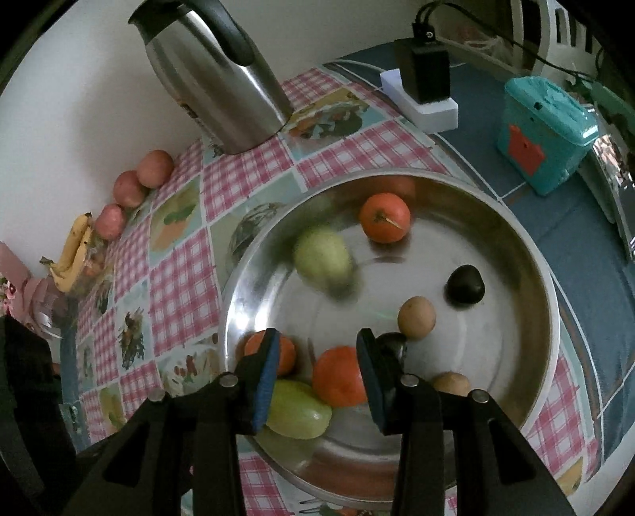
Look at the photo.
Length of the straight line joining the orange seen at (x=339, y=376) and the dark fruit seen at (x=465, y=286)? About 9.7 cm.
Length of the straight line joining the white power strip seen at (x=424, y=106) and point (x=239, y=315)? About 26.0 cm.
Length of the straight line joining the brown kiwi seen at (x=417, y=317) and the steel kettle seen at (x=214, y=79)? About 31.0 cm.
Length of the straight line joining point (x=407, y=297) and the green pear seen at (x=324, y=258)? About 6.6 cm.
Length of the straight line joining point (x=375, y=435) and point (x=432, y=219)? About 16.3 cm.
